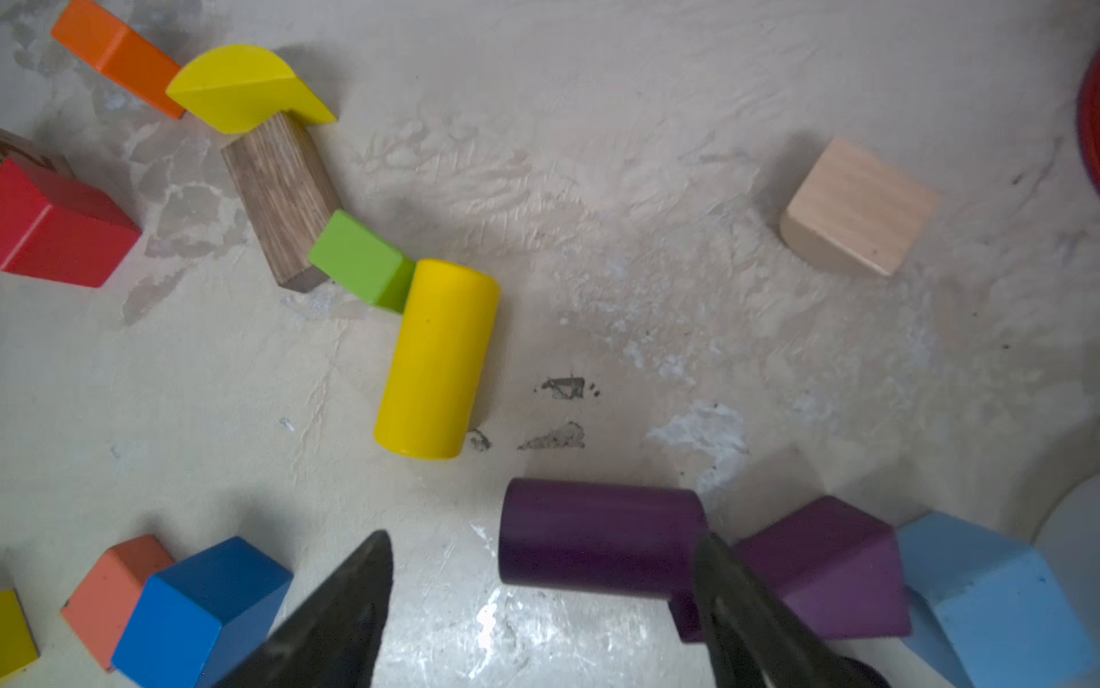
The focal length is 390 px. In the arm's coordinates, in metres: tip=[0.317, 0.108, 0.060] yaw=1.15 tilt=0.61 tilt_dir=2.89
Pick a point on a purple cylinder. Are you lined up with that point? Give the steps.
Purple cylinder: pixel (586, 536)
Spot straight below the gripper: (554, 533)
Error right in the picture ~ 0.009 m
Error up in the picture ~ 0.000 m
Picture right, in the arm's axes = (cos(yaw), sin(yaw)) = (cos(1.15), sin(1.15)) = (0.408, 0.913)
Picture up, in the arm's axes = (-sin(yaw), cos(yaw)) = (-0.913, 0.408)
Move = error right * picture right + error up * picture up = 0.009 * (0.408, 0.913) + 0.000 * (-0.913, 0.408) = (0.004, 0.008) m
Target = tip + move = (0.317, 0.108) + (0.004, 0.008) = (0.321, 0.116) m
Distance to move = sqrt(0.004**2 + 0.008**2) = 0.009 m
Lined up (within 0.02 m)? 0.009 < 0.02, so yes
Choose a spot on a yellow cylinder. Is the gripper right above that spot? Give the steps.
Yellow cylinder: pixel (425, 409)
Spot straight below the gripper: (554, 533)
Error right in the picture ~ -0.041 m
Error up in the picture ~ 0.033 m
Picture right, in the arm's axes = (cos(yaw), sin(yaw)) = (cos(1.15), sin(1.15)) = (0.408, 0.913)
Picture up, in the arm's axes = (-sin(yaw), cos(yaw)) = (-0.913, 0.408)
Move = error right * picture right + error up * picture up = -0.041 * (0.408, 0.913) + 0.033 * (-0.913, 0.408) = (-0.047, -0.024) m
Target = tip + move = (0.317, 0.108) + (-0.047, -0.024) = (0.270, 0.084) m
Distance to move = sqrt((-0.047)**2 + (-0.024)**2) = 0.053 m
Lined up (within 0.02 m)? 0.053 >= 0.02, so no
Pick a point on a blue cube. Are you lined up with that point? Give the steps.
Blue cube: pixel (208, 605)
Spot straight below the gripper: (554, 533)
Error right in the picture ~ -0.112 m
Error up in the picture ~ -0.026 m
Picture right, in the arm's axes = (cos(yaw), sin(yaw)) = (cos(1.15), sin(1.15)) = (0.408, 0.913)
Picture up, in the arm's axes = (-sin(yaw), cos(yaw)) = (-0.913, 0.408)
Move = error right * picture right + error up * picture up = -0.112 * (0.408, 0.913) + (-0.026) * (-0.913, 0.408) = (-0.022, -0.113) m
Target = tip + move = (0.317, 0.108) + (-0.022, -0.113) = (0.295, -0.005) m
Distance to move = sqrt((-0.022)**2 + (-0.113)**2) = 0.115 m
Lined up (within 0.02 m)? 0.115 >= 0.02, so no
